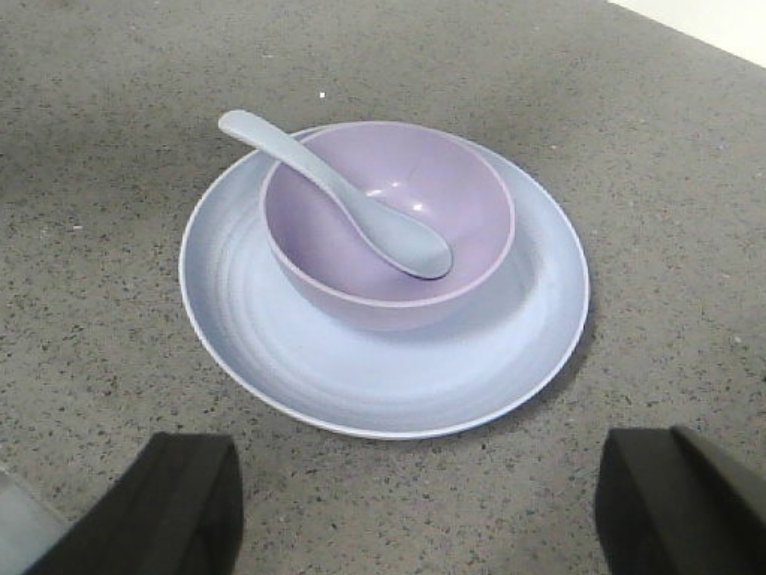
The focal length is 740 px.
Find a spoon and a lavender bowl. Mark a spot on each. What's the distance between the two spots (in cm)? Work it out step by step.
Spoon: pixel (403, 241), depth ≈ 43.1 cm
Lavender bowl: pixel (416, 168), depth ≈ 44.5 cm
Difference across the image ≈ 4.5 cm
Depth difference = 44.5 - 43.1 = 1.4 cm
Distance = √(difference across the image² + depth difference²) = √(4.5² + 1.4²) = 4.7 cm
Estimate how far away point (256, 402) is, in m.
0.376
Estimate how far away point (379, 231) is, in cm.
42.6
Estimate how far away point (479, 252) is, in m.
0.417
